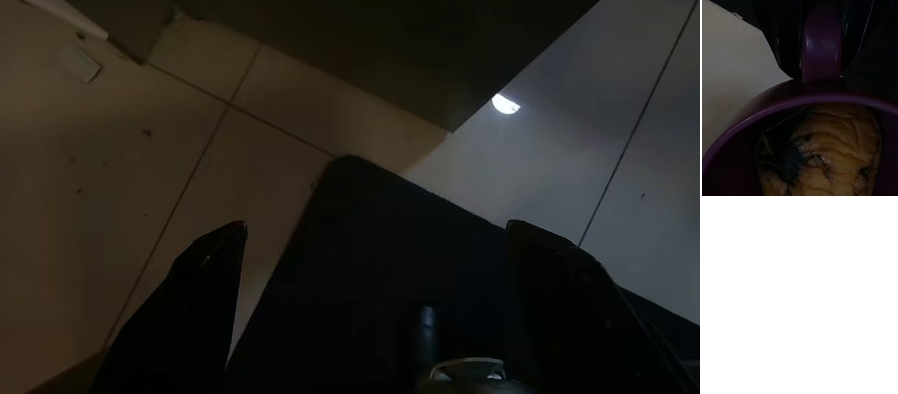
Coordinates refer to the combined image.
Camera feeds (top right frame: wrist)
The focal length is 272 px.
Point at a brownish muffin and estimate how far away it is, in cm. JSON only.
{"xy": [819, 169], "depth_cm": 11.2}
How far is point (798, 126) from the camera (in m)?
0.111
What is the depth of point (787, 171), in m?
0.119
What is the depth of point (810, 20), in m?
0.076
